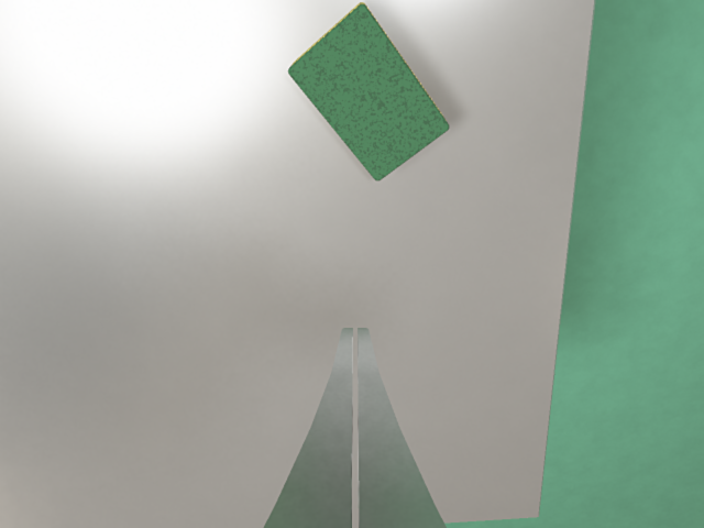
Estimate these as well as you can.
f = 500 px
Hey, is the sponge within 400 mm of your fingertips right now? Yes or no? yes
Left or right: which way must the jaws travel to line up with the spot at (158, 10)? Easy: left.
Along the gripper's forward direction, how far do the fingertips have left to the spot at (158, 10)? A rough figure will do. The spot at (158, 10) is 305 mm ahead.
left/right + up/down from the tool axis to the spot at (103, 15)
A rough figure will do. Shift it 180 mm left and 50 mm up.
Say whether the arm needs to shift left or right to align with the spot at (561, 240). The answer is right.
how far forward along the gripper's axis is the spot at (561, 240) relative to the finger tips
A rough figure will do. Around 307 mm to go.
